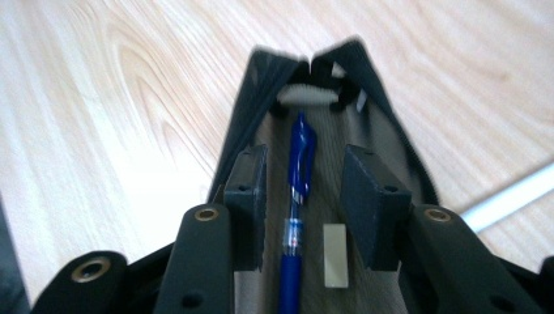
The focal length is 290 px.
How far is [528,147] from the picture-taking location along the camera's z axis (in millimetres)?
185

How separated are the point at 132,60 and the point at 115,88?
0.03m

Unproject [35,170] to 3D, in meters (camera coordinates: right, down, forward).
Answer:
(-0.177, 0.010, 0.207)

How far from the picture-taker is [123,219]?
18.9 cm

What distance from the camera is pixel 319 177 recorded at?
18.9 cm

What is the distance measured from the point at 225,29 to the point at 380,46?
0.419 feet

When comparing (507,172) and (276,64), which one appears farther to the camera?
(507,172)

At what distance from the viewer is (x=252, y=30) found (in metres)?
0.24

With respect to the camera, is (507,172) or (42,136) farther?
(42,136)

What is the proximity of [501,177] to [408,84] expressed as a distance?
0.281 ft

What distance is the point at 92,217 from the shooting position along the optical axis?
0.628ft

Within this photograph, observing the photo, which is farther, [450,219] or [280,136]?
[280,136]

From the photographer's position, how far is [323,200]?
0.18m

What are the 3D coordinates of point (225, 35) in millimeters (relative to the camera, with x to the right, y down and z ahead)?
(-43, -100, 236)

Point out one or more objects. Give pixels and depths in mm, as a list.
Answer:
- open black pencil case [261,98]: 133 mm

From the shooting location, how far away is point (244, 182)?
0.08 m

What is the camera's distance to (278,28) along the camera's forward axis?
23.5 cm

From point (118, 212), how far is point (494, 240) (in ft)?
0.78
